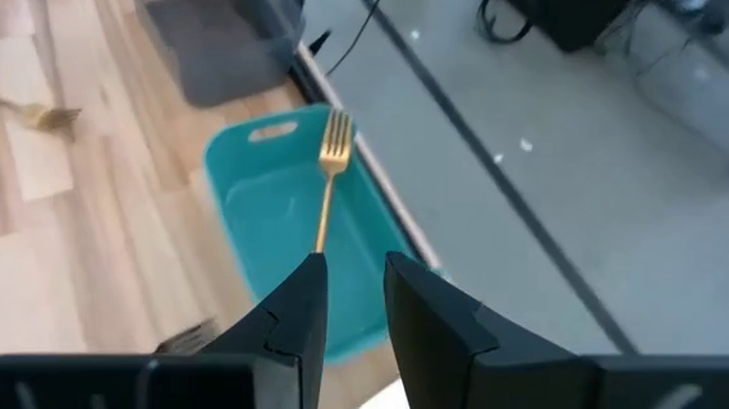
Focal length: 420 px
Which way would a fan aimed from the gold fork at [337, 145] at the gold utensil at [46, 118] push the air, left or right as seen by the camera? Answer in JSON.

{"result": "left"}

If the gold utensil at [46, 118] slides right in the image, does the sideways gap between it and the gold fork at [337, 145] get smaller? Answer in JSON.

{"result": "yes"}

